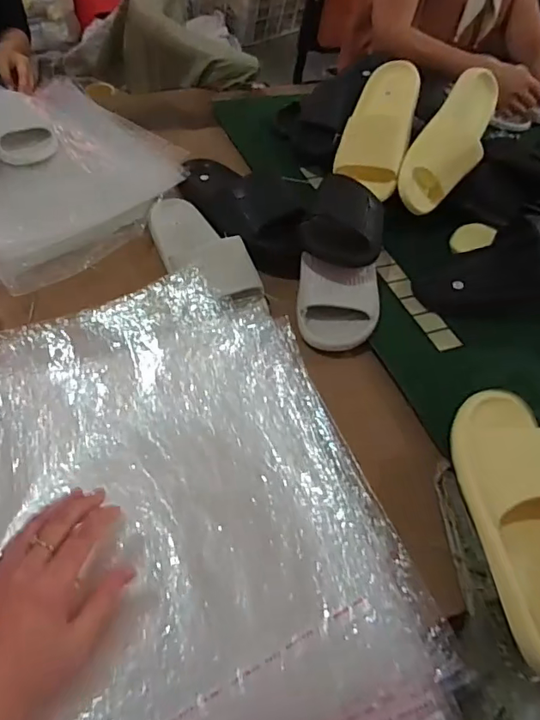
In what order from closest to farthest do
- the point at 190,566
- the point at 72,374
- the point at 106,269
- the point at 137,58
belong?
the point at 190,566 < the point at 72,374 < the point at 106,269 < the point at 137,58

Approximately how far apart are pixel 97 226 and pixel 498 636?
25.33 inches

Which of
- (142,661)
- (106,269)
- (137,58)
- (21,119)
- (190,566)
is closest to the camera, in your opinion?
(142,661)

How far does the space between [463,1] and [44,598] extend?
1.358 m

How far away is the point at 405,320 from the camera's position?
0.718 m

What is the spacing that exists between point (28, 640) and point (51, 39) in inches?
95.26

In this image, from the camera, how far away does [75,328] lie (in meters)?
0.564

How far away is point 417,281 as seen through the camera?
747mm

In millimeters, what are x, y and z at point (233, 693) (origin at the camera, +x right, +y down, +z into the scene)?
(-32, 253, 423)

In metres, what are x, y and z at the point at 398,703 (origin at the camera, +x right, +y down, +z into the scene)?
(0.095, 0.264, 0.450)

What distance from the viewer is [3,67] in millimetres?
829

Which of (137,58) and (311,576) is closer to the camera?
(311,576)

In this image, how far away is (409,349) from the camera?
2.265 feet

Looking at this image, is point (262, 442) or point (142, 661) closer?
point (142, 661)

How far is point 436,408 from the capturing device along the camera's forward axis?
64.2cm

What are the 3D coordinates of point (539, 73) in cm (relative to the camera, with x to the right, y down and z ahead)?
(56.8, -61.7, 109.6)

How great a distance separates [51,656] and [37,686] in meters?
0.018

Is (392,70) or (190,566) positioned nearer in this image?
(190,566)

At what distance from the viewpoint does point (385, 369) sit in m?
0.668

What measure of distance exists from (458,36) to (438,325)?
85.6 centimetres

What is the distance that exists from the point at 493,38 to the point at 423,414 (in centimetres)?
115.8

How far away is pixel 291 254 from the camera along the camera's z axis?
2.226ft

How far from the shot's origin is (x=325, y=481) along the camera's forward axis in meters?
0.527
